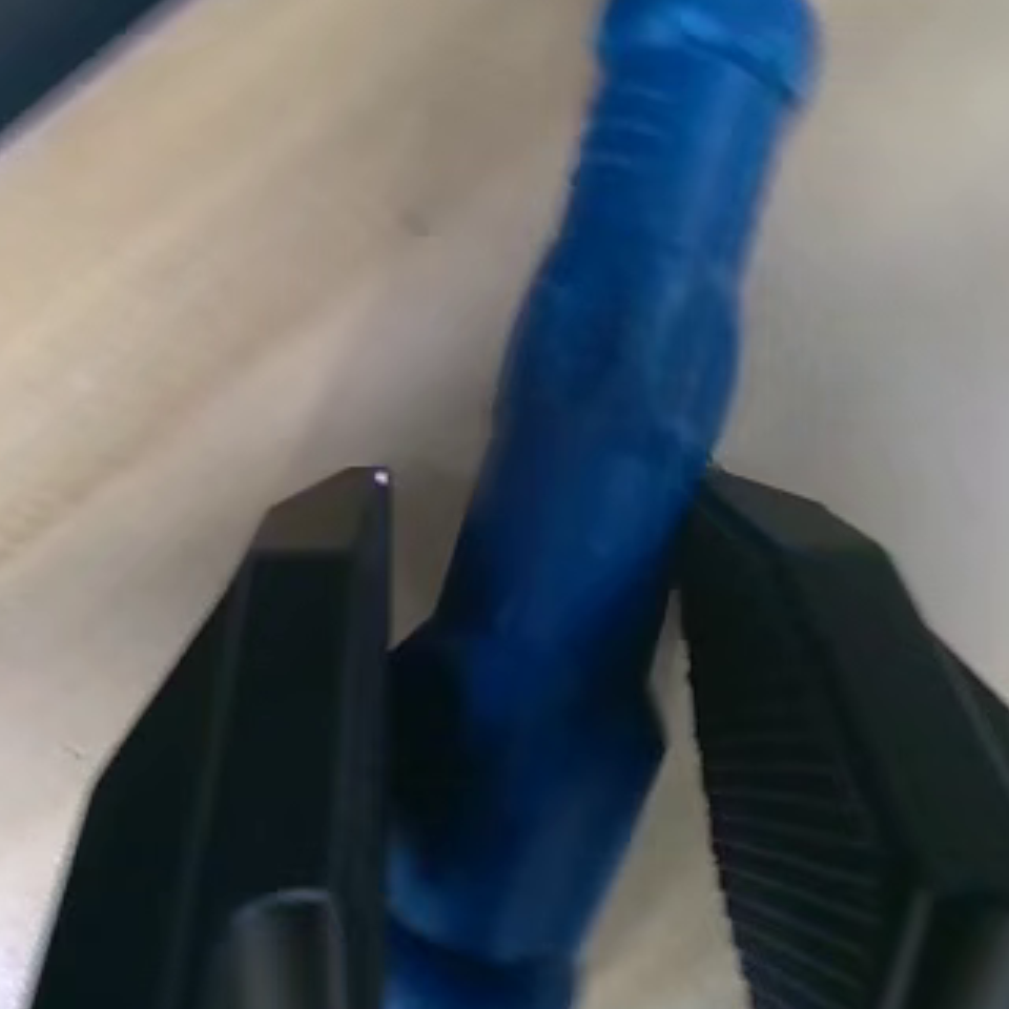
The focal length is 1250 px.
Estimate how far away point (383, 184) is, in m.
0.11
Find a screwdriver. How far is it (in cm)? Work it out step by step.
Location: (524, 748)
Endpoints: (512, 340), (734, 389)
Apparent size = √((734 - 512)² + (389 - 340)²) = 227 px
Actual size ≈ 1.6 cm
Depth = focal length · actual size / apparent size = 1250 · 1.6 / 227 = 8.8 cm
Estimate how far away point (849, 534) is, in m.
0.08
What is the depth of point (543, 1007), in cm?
8.6
